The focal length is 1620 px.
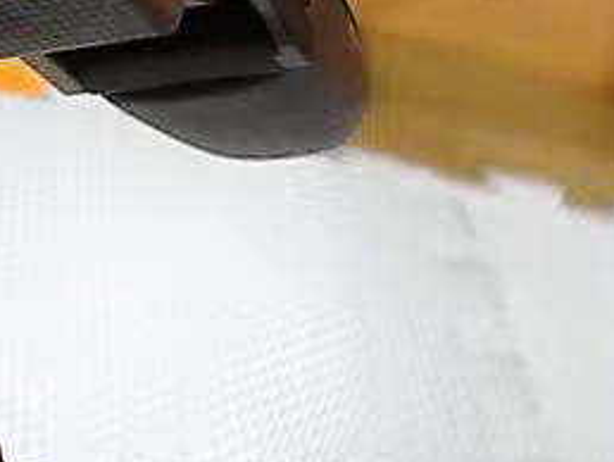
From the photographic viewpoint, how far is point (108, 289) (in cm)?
46.5

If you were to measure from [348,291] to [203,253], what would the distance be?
46 millimetres

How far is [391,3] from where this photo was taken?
2.37 metres

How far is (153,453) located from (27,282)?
0.09m

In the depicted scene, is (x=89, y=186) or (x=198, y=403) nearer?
(x=198, y=403)

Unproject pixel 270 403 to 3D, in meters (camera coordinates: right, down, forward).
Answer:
(-0.010, 0.046, 0.430)

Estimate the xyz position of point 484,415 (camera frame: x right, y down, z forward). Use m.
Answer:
(0.050, 0.051, 0.452)

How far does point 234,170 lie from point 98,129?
1.94 inches

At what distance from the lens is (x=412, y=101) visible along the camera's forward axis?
7.172ft

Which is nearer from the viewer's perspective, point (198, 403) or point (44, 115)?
point (198, 403)

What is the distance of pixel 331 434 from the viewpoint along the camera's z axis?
42.4 centimetres

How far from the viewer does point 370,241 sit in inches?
20.98

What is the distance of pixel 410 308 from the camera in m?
0.50

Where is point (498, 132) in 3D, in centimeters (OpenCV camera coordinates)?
(26.2, -13.5, 217.3)

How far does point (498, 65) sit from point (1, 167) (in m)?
1.92

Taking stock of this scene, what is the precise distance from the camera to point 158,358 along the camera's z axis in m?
0.44

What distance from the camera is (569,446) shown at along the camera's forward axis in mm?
449

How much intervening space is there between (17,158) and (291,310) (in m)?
0.11

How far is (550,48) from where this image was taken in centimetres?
241.0

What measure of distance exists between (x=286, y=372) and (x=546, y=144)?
5.822 feet
